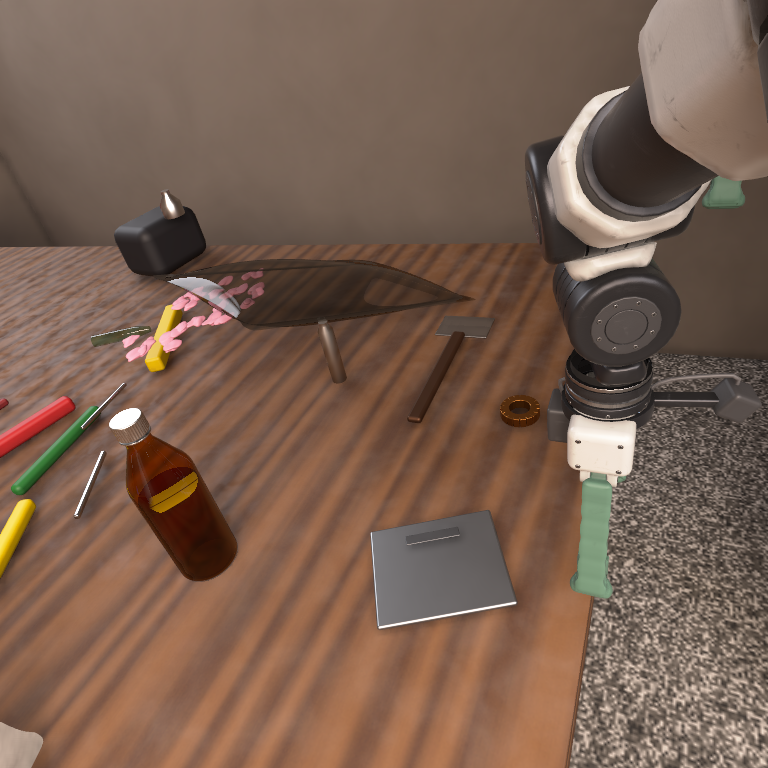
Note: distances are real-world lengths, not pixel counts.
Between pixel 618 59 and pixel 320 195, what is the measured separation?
110.3 cm

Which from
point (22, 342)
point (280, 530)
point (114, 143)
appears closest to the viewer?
point (280, 530)

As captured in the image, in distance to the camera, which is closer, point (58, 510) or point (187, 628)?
point (187, 628)

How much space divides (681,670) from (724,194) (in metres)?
1.071

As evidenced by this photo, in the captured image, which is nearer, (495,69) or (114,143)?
(495,69)

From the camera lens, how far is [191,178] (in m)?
2.376

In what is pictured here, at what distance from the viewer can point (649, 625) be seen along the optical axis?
128.0 cm

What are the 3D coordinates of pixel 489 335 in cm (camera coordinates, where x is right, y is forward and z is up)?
(17.4, 93.0, 8.0)

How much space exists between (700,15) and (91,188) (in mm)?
3006

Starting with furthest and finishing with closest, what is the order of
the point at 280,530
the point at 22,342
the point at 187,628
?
the point at 22,342 > the point at 280,530 > the point at 187,628

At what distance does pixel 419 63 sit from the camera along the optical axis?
1.749m

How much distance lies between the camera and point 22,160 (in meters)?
2.708

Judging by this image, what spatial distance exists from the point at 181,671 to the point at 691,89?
2.029 feet

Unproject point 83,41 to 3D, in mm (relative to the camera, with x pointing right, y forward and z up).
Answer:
(-1154, 2170, 1316)

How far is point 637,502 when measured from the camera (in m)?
1.548

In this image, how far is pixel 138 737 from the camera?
0.519m

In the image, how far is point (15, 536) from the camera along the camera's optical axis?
74.3cm

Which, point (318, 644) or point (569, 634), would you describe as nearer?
point (569, 634)

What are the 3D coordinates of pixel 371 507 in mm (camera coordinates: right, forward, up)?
(-15, 685, -150)

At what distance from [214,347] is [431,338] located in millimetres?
421

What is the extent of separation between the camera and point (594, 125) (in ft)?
0.906

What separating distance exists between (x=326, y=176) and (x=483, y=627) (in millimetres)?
1903

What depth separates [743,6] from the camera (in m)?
0.125
